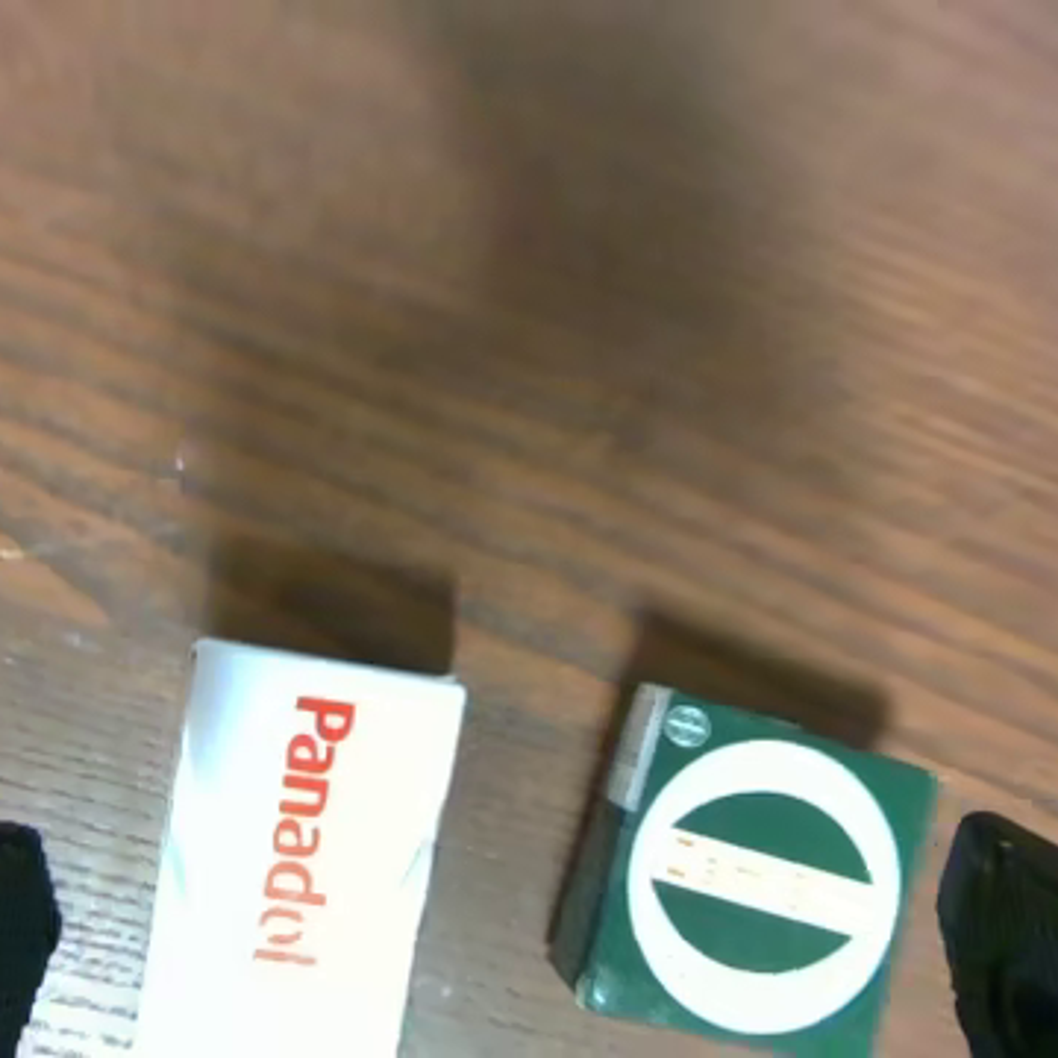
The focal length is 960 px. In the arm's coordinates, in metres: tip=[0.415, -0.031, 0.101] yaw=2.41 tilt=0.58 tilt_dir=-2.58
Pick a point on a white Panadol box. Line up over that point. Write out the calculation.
White Panadol box: pixel (321, 736)
Spot straight below the gripper: (390, 756)
Error right in the picture ≈ -0.013 m
Error up in the picture ≈ 0.004 m
Picture right, in the arm's axes = (cos(yaw), sin(yaw)) = (cos(2.41), sin(2.41)) = (-0.744, 0.668)
Picture up, in the arm's axes = (-sin(yaw), cos(yaw)) = (-0.668, -0.744)
Move = error right × picture right + error up × picture up = -0.013 × (-0.744, 0.668) + 0.004 × (-0.668, -0.744) = (0.007, -0.012) m
Target = tip + move = (0.415, -0.031) + (0.007, -0.012) = (0.422, -0.043) m
Distance to move = √(0.007² + (-0.012)²) = 0.014 m
Lined up before the move (within 0.02 m)? 0.014 < 0.02, so yes
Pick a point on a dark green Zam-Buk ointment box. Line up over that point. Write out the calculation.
Dark green Zam-Buk ointment box: pixel (745, 868)
Spot straight below the gripper: (390, 756)
Error right in the picture ≈ 0.070 m
Error up in the picture ≈ -0.023 m
Picture right, in the arm's axes = (cos(yaw), sin(yaw)) = (cos(2.41), sin(2.41)) = (-0.744, 0.668)
Picture up, in the arm's axes = (-sin(yaw), cos(yaw)) = (-0.668, -0.744)
Move = error right × picture right + error up × picture up = 0.070 × (-0.744, 0.668) + (-0.023) × (-0.668, -0.744) = (-0.037, 0.064) m
Target = tip + move = (0.415, -0.031) + (-0.037, 0.064) = (0.378, 0.033) m
Distance to move = √((-0.037)² + 0.064²) = 0.074 m
Lined up before the move (within 0.02 m)? 0.074 ≥ 0.02, so no
